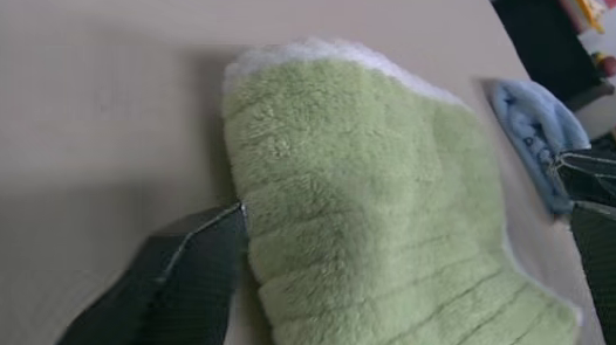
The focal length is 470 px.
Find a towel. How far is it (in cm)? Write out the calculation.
Position in the image: (542, 129)
Opposite edges: (519, 154), (578, 121)
Size in pixels = √((578 − 519)² + (154 − 121)²) = 68 px
Real size ≈ 6.5 cm
Depth = focal length × real size ÷ size in pixels = 470 × 6.5 ÷ 68 = 44.9 cm
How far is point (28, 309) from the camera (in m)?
0.09
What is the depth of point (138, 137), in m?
0.12
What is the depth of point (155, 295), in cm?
6.2
